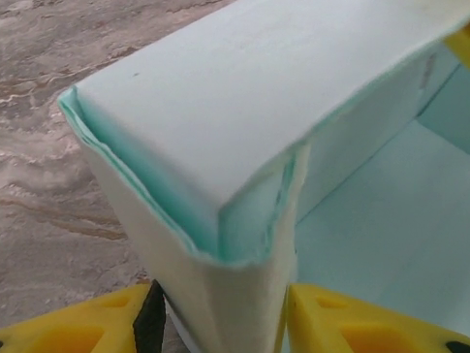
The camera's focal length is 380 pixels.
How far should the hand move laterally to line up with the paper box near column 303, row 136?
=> right: 0.5 in
